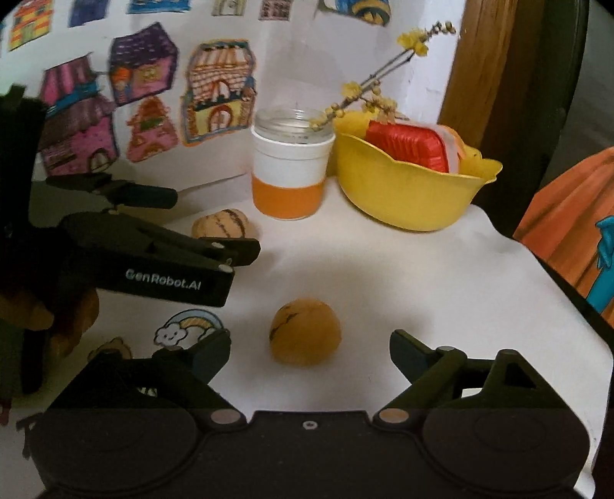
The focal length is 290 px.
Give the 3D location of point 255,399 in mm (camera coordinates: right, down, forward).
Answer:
(-35, 86, 167)

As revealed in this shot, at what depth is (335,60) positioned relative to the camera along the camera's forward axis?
11.14 inches

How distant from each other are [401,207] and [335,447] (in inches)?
10.45

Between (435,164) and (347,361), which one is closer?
(347,361)

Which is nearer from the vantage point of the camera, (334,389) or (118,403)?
(118,403)

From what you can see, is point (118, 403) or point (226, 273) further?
point (226, 273)

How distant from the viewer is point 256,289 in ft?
0.768

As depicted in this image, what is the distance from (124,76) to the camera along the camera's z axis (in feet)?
0.505

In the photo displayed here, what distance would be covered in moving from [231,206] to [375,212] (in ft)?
0.530

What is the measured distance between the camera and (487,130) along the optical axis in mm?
337

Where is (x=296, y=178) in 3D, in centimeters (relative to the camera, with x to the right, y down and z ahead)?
(-1.3, -8.3, 26.9)

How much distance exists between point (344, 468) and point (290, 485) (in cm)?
1.0

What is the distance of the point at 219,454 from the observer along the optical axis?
4.3cm

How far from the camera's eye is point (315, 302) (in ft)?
0.608

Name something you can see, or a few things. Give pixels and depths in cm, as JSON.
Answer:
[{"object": "bench", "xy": [441, 288], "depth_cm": 26.4}, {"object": "jar", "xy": [290, 165], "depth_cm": 25.8}, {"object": "wall", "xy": [307, 58], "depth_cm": 26.0}, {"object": "striped fruit", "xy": [225, 227], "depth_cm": 22.3}, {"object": "box", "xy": [411, 148], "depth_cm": 26.7}, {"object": "bowl", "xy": [415, 192], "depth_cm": 25.5}]

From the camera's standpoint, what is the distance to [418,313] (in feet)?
0.780

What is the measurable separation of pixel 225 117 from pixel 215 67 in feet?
0.175

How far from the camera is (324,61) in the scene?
0.275 metres
